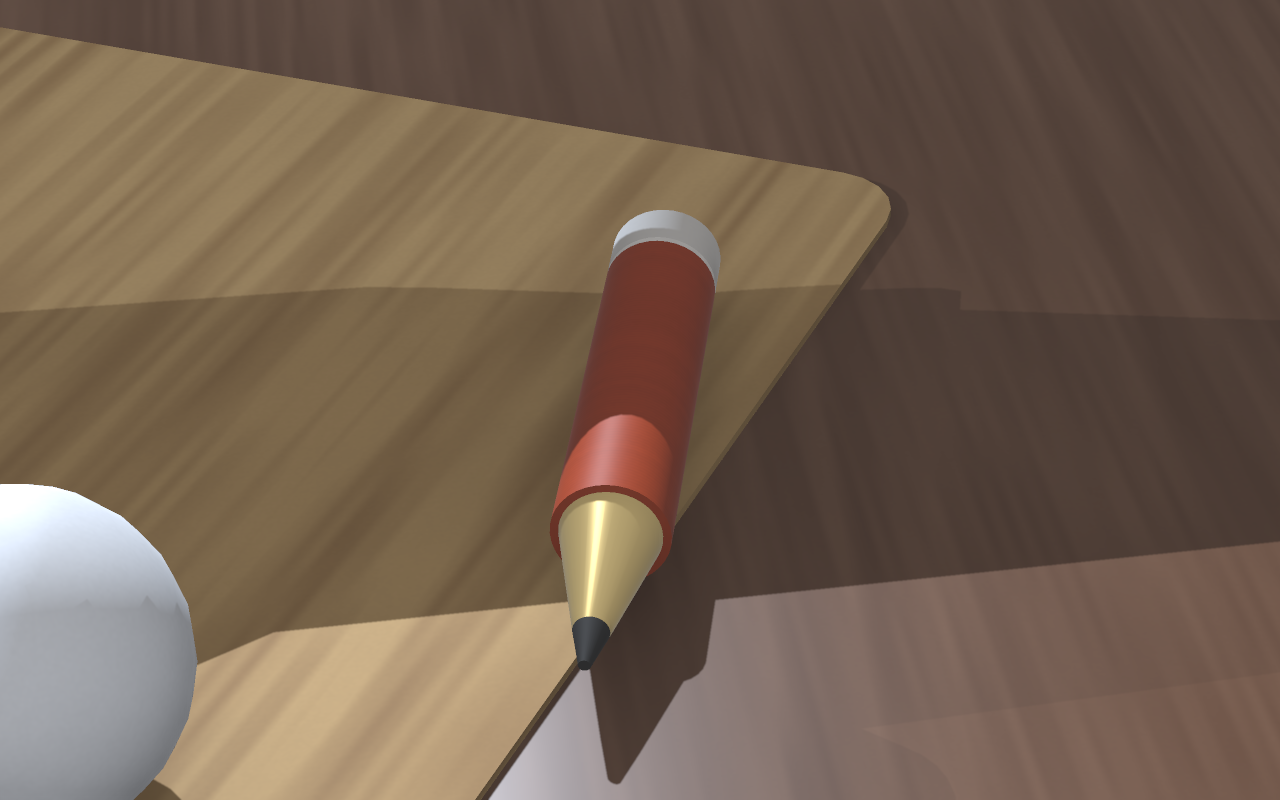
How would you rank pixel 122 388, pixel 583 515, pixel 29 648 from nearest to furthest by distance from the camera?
pixel 29 648
pixel 583 515
pixel 122 388

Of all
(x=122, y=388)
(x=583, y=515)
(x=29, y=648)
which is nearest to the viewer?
(x=29, y=648)

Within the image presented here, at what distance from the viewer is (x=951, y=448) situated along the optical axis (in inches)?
17.08

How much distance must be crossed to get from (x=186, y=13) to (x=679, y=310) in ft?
0.516

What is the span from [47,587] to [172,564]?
68 millimetres

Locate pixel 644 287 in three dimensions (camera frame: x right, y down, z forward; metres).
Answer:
(0.001, -0.016, 0.441)

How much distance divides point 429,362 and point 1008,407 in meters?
0.085

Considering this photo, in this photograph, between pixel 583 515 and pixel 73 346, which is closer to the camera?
pixel 583 515

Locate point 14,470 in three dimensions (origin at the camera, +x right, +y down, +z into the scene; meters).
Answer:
(-0.088, 0.010, 0.440)

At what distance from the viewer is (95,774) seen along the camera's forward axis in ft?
1.168

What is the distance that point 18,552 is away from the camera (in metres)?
0.354

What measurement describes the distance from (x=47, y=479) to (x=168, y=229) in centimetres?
6.7

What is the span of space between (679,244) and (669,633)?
71 millimetres

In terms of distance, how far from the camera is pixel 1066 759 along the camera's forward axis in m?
0.379

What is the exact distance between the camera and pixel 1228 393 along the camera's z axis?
1.447ft

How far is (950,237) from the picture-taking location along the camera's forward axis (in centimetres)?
48.0

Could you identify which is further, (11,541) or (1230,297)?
(1230,297)

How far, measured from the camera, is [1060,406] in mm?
441

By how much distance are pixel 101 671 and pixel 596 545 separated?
0.235 feet

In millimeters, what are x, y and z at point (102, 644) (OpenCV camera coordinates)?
(-61, 28, 353)

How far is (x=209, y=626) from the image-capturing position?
0.408m

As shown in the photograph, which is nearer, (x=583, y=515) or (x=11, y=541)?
(x=11, y=541)

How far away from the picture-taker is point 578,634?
15.25 inches
